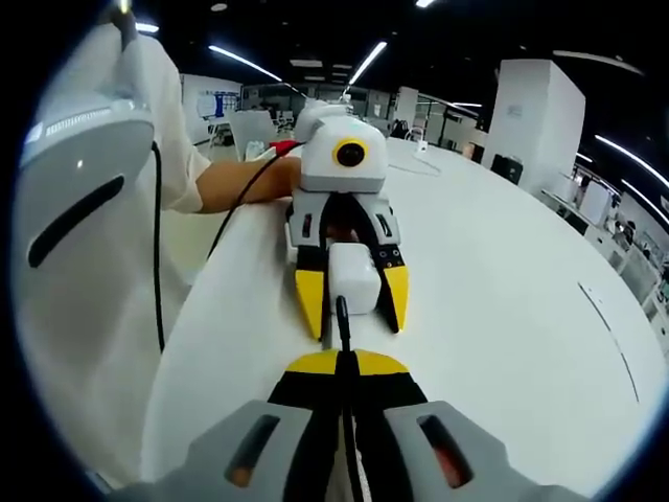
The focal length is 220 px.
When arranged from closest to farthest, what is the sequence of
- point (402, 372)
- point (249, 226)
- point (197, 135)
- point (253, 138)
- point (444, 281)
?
point (402, 372) < point (444, 281) < point (249, 226) < point (253, 138) < point (197, 135)

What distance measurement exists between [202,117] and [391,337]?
20.716 ft

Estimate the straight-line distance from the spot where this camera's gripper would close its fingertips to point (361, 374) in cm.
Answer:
4.2

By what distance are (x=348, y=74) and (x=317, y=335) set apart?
6.856 metres

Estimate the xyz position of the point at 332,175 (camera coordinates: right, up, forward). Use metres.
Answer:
(-0.012, 0.071, 0.186)

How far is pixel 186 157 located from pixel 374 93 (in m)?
6.629

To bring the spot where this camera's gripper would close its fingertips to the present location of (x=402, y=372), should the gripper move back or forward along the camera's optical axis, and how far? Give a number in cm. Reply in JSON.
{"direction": "back", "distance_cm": 4.1}

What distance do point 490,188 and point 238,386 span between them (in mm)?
886

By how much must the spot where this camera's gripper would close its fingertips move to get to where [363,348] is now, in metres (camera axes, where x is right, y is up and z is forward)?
(0.001, -0.010, 0.018)

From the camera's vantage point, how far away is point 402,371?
0.286 feet

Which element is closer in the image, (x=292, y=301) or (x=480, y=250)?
(x=292, y=301)

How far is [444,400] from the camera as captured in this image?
0.114m

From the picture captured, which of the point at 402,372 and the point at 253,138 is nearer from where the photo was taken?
the point at 402,372

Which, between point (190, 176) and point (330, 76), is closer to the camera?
point (190, 176)

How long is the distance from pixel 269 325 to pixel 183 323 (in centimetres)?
7.3

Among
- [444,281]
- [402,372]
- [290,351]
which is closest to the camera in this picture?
[402,372]

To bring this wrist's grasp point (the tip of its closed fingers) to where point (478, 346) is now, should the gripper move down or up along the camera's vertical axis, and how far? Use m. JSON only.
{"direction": "down", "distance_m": 0.021}

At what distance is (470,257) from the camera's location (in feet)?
0.853

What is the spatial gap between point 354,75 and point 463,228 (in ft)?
21.346

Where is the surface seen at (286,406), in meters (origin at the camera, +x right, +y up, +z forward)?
(-0.021, -0.054, 0.064)

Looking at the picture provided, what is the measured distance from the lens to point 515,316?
0.179m

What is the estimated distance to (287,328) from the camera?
0.151 m

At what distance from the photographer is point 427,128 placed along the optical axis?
5241mm

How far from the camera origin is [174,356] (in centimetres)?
10.9

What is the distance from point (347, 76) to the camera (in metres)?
4.752

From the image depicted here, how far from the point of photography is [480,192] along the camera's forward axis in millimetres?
569

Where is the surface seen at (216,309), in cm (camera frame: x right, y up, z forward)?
(-10.4, -4.3, 15.2)
